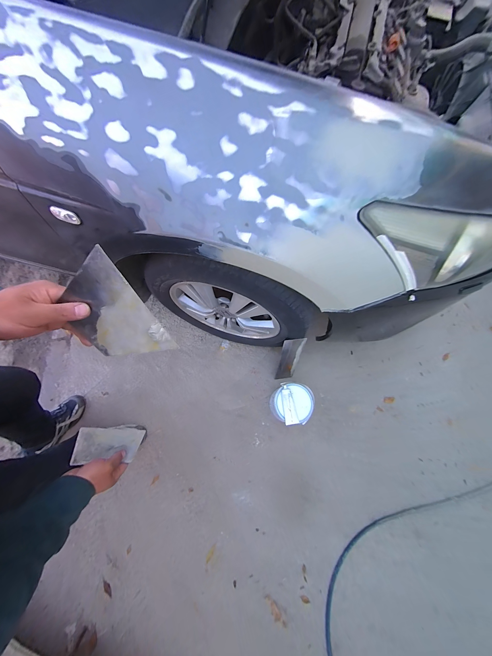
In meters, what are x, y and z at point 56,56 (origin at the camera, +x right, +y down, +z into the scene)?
(-0.292, -0.418, 0.360)

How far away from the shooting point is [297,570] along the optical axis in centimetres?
90.3

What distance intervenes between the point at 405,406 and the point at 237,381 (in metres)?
0.814

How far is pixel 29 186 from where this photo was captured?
497mm

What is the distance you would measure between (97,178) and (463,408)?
161.8 cm

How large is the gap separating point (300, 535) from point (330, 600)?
215mm

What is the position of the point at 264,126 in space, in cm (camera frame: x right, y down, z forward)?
(3.1, -33.4, 38.7)

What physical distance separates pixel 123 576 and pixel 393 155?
149.6 centimetres

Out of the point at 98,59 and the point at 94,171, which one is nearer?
the point at 98,59

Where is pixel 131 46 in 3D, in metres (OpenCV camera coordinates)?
(-0.174, -0.427, 0.355)

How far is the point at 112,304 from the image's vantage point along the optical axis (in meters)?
0.325

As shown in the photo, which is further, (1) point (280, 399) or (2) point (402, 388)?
(2) point (402, 388)

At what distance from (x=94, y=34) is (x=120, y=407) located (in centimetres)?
112.3

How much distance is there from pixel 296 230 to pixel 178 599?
129.1 centimetres

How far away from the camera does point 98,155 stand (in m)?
0.421

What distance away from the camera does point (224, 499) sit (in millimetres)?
965

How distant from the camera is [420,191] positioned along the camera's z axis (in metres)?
0.433

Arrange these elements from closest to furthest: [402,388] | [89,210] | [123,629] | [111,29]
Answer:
[111,29] → [89,210] → [123,629] → [402,388]

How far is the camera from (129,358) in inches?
45.29

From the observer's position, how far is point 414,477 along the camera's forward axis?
1034mm

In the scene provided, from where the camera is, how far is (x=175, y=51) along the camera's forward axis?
360 millimetres

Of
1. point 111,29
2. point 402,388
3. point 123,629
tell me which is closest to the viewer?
point 111,29

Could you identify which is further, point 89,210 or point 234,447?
point 234,447
